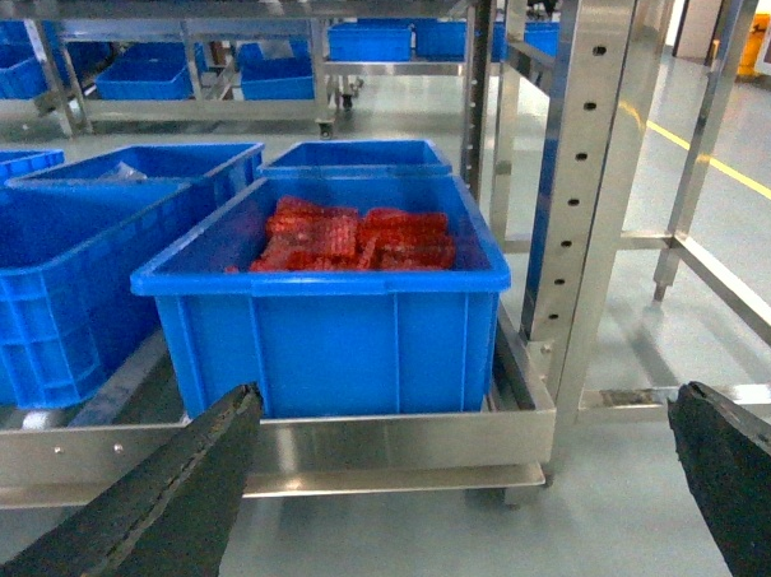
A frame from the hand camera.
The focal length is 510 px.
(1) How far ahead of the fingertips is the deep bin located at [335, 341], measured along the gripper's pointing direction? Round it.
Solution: 32 cm
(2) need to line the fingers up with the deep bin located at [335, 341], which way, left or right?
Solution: left
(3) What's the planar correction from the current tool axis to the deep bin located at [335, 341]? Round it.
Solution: 9 cm left; 23 cm down
